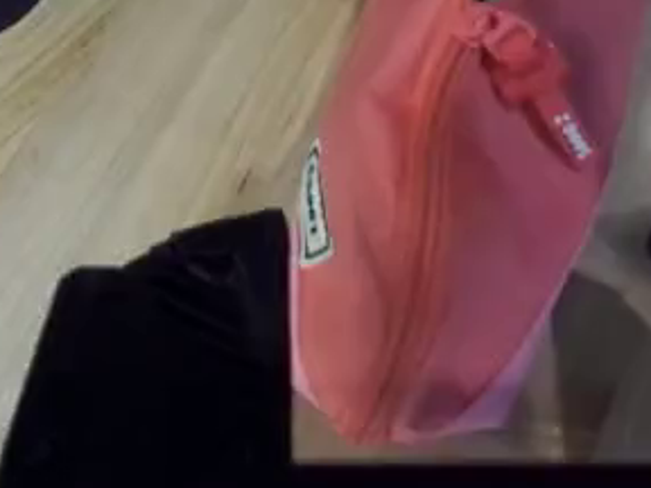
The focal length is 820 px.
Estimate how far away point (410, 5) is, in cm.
20.3
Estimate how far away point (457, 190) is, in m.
0.196
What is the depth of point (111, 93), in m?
0.317
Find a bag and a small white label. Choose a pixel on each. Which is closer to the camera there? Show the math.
Bag: at (455, 175), depth ≈ 19.5 cm
Small white label: at (308, 202), depth ≈ 21.6 cm
Depths: 19.5 < 21.6
Answer: bag
